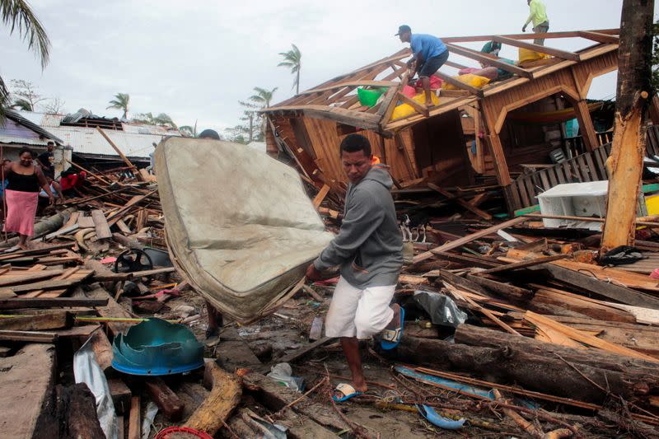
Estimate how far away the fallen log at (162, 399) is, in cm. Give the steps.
Edge pixels: (147, 377), (181, 419)
Actual size ≈ 36.8 cm
Size in pixels = √((181 − 147)² + (419 − 377)²) = 54 px
Focal length ≈ 410 px
Distance from the camera = focal length × actual size ÷ size in pixels = 410 × 36.8 ÷ 54 = 279.4 cm
